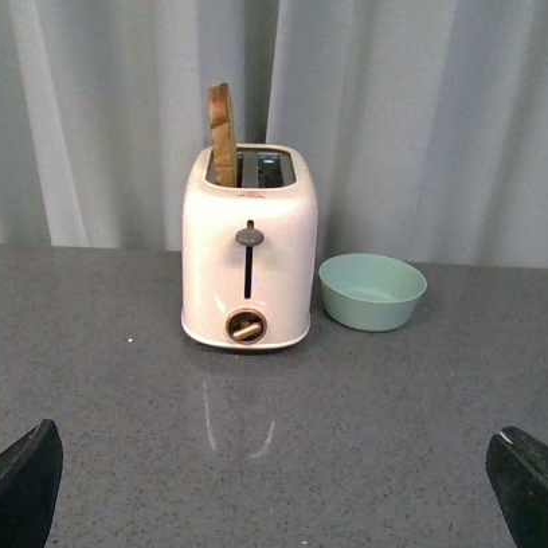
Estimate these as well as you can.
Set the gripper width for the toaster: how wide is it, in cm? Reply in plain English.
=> The width of the toaster is 12.2cm.
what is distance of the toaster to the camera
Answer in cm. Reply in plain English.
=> The distance between the camera and the toaster comes out to 44.8cm.
